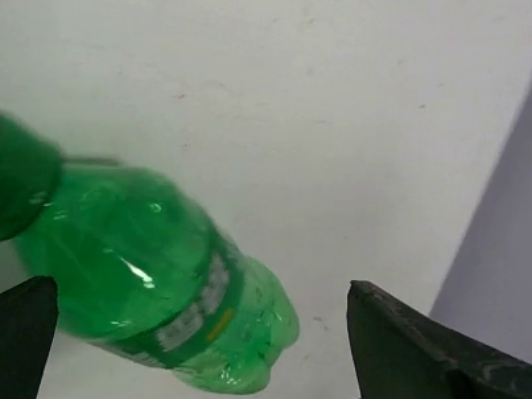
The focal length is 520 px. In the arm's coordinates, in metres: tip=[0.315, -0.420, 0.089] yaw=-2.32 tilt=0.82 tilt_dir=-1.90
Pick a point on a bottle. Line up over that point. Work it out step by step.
Bottle: pixel (156, 288)
Going straight down, the gripper lands at: (165, 265)
Gap right in the picture ≈ -0.006 m
Gap up in the picture ≈ -0.005 m
Picture right, in the arm's axes = (cos(yaw), sin(yaw)) = (cos(-2.32), sin(-2.32)) = (-0.681, -0.732)
Picture up, in the arm's axes = (-sin(yaw), cos(yaw)) = (0.732, -0.681)
Move = gap right · picture right + gap up · picture up = -0.006 · (-0.681, -0.732) + (-0.005) · (0.732, -0.681) = (0.000, 0.008) m
Target = tip + move = (0.315, -0.420) + (0.000, 0.008) = (0.315, -0.412) m
Length of the move = √(0.000² + 0.008²) = 0.008 m
Lined up to begin with (within 0.02 m)? 0.008 < 0.02, so yes
